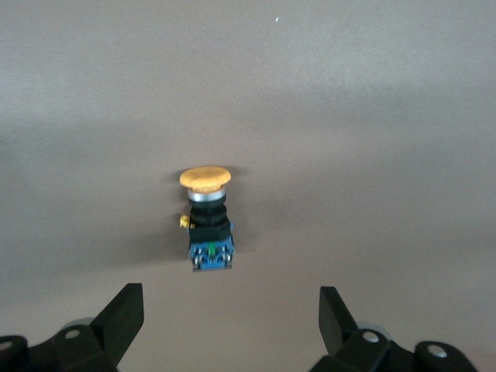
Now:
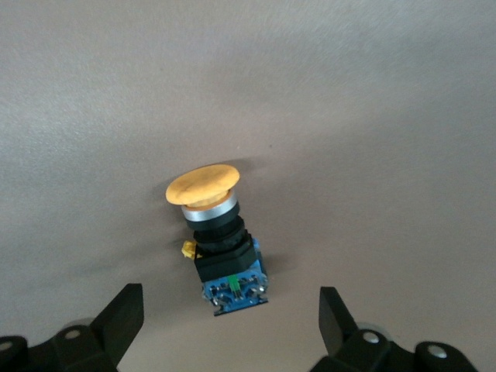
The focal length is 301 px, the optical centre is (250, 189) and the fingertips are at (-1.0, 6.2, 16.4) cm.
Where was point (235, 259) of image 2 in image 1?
[217, 231]
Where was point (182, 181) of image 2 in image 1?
[192, 172]
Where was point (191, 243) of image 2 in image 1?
[186, 216]
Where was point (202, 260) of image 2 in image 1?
[194, 228]
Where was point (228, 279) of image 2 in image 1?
[208, 245]
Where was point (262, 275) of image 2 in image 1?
[231, 247]
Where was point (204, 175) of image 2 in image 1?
[208, 171]
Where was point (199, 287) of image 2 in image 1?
[186, 248]
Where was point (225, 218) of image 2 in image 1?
[215, 203]
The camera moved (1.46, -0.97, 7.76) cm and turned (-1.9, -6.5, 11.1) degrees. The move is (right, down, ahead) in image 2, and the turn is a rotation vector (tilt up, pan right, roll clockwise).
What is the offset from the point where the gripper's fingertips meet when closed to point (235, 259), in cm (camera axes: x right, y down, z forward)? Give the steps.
In image 1: (217, 231)
Lens distortion: small
Without the rotation = (217, 231) rotated by (1.9, 6.5, -11.1) degrees = (259, 223)
Shift in y = 223 - 259 = -36 px
Pixels from centre = 223 - 189 = 34 px
Depth = (focal length * move down - pixels from centre * move ahead) / shift = (301 * (-0.97) - 34 * 7.76) / (-36) = (-291.97 - 263.84) / (-36) = -555.81 / (-36) = 15.4 cm
Right of the camera = (x - centre x) * depth / focal length = (235 - 250) * 15.4 / 301 = -0.8 cm
Down from the camera = (y - centre y) * depth / focal length = (259 - 189) * 15.4 / 301 = 3.6 cm
From the fingertips = (right, down, depth) - fingertips = (-0.8, 3.6, 15.4) - (-1.0, 6.2, 16.4) = (0.2, -2.6, -1.0) cm
Between the fingers? no
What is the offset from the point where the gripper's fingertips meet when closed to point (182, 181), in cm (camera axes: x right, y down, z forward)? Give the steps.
In image 1: (192, 172)
Lens distortion: small
Without the rotation = (192, 172) rotated by (1.9, 6.5, -11.1) degrees = (223, 170)
Shift in x = 223 - 182 = 41 px
Pixels from centre = 223 - 250 = -27 px
Depth = (focal length * move right - pixels from centre * move ahead) / shift = (301 * 1.46 - (-27) * 7.76) / 41 = (439.46 - (-209.52)) / 41 = 648.98 / 41 = 15.8 cm
Right of the camera = (x - centre x) * depth / focal length = (182 - 250) * 15.8 / 301 = -3.6 cm
Down from the camera = (y - centre y) * depth / focal length = (181 - 189) * 15.8 / 301 = -0.4 cm
From the fingertips = (right, down, depth) - fingertips = (-3.6, -0.4, 15.8) - (-1.0, 6.2, 16.4) = (-2.6, -6.6, -0.6) cm
Between the fingers? no
